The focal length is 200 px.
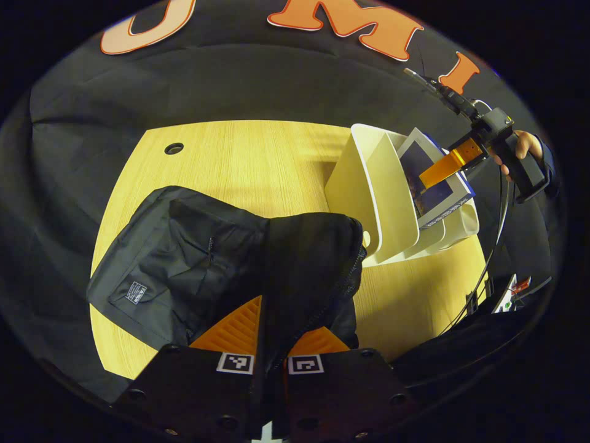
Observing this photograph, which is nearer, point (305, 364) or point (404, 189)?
point (305, 364)

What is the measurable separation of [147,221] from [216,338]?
11.18 inches

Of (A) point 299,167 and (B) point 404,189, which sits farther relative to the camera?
(A) point 299,167

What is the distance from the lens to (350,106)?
49.4cm

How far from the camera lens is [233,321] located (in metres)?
0.099

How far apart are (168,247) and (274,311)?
0.242m

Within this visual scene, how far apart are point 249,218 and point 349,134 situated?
489 mm

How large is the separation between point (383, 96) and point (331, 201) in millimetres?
450

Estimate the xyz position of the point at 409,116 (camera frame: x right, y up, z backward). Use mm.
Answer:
(439, 431, -534)

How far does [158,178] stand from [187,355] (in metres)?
0.461

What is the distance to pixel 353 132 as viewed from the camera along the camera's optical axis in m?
0.301

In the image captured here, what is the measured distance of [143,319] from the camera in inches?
7.49

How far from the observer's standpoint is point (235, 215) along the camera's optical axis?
30.7cm

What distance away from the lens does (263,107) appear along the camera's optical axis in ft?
1.536

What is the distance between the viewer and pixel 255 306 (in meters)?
0.119

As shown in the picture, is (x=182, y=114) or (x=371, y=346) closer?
(x=371, y=346)

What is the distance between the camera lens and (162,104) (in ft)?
1.158

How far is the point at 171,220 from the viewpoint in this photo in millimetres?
276

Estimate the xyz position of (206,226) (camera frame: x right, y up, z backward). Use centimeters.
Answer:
(-13.8, -0.8, -28.7)

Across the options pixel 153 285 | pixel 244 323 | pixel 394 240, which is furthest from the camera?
pixel 394 240

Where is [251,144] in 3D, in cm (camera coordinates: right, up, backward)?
(-11.0, 23.2, -47.2)

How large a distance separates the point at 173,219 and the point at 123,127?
17.83 inches

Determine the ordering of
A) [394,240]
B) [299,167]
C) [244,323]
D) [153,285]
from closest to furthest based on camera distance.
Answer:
1. [244,323]
2. [153,285]
3. [394,240]
4. [299,167]
